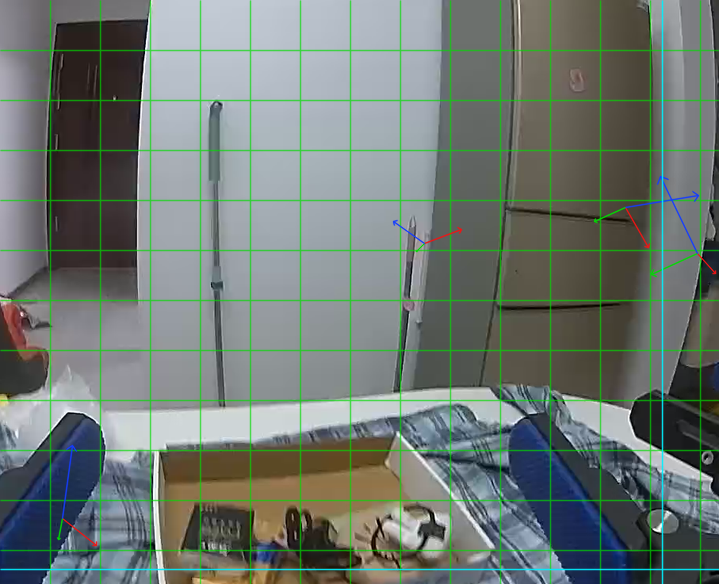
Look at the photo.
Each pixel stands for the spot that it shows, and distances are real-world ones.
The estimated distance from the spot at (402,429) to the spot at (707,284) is 5.5 ft.
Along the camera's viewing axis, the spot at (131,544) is 1.0 ft out.
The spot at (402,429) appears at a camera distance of 1.9 ft.
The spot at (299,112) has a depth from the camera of 4.7 ft.
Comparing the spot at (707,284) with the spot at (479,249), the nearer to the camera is the spot at (479,249).
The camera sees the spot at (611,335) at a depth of 4.5 ft.
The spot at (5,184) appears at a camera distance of 8.7 ft.
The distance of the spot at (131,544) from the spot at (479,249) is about 3.8 ft.
